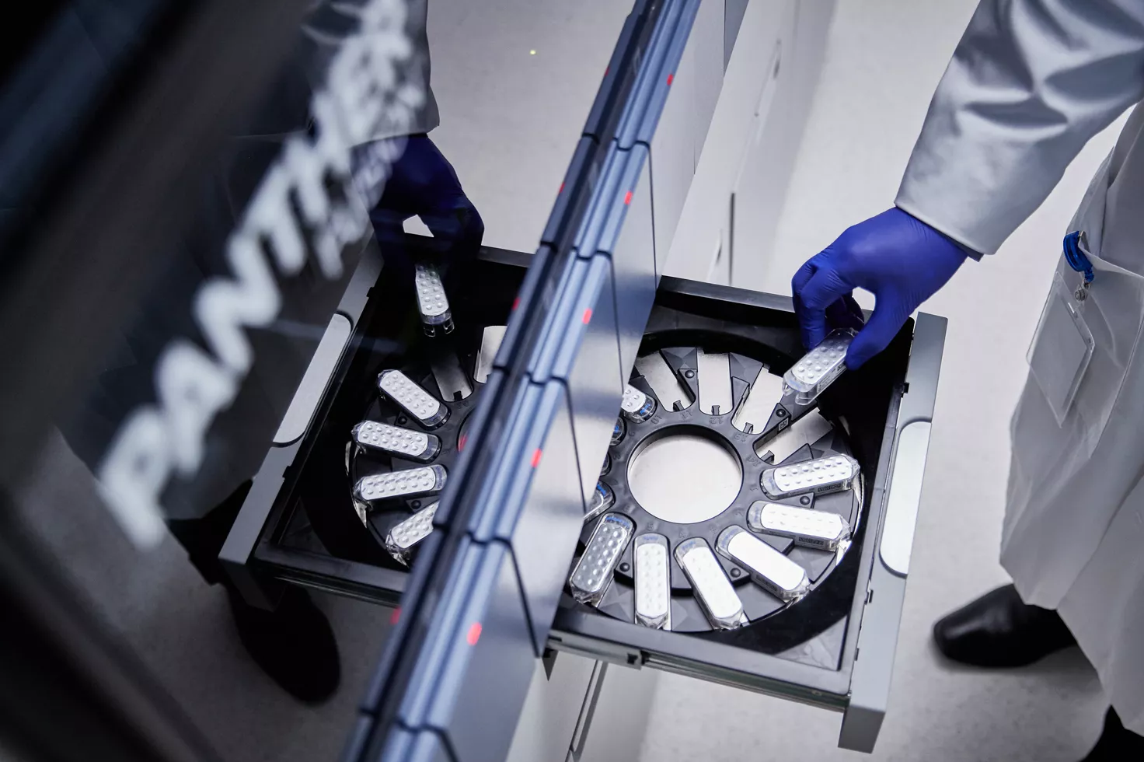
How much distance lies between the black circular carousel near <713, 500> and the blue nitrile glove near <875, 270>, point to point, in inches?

I get 11.2 inches.

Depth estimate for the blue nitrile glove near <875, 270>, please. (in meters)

1.423 meters or so.

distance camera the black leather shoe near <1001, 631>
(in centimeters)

Around 188.0 centimeters.

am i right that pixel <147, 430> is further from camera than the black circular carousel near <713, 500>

no

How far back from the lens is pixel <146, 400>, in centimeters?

That's 108.1 centimeters.

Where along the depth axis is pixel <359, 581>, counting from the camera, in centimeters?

Pixel <359, 581> sits about 116.3 centimeters away.

